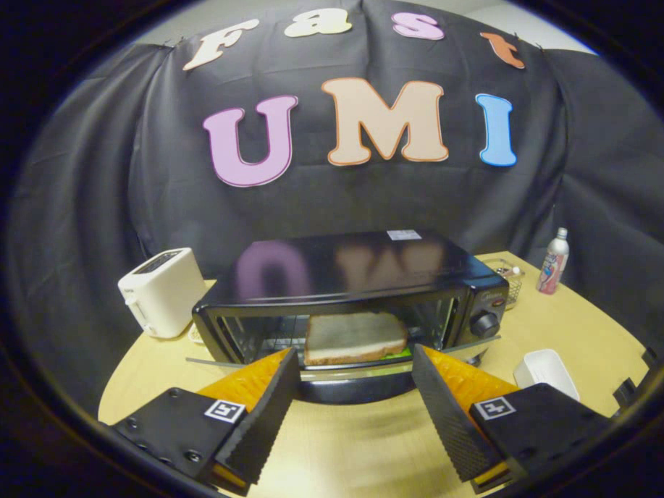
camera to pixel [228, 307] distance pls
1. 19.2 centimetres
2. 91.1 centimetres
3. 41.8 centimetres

1

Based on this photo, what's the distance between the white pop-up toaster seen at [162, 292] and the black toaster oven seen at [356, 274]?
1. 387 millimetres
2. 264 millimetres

1

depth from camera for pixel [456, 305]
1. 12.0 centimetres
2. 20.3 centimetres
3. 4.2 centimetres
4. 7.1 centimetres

2

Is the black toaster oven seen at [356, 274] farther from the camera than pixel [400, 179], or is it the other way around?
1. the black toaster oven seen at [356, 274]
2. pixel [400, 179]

2

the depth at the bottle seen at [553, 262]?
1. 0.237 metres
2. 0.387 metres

2

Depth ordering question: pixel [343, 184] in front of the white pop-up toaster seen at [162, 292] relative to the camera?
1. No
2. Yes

1

